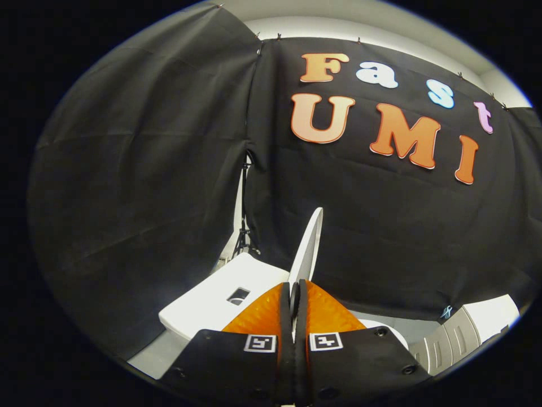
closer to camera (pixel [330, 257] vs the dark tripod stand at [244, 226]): pixel [330, 257]
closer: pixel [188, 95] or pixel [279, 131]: pixel [188, 95]
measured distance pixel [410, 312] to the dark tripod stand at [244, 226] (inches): 62.9
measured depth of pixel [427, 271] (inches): 29.1
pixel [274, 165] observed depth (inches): 46.0
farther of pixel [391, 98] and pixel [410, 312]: pixel [410, 312]
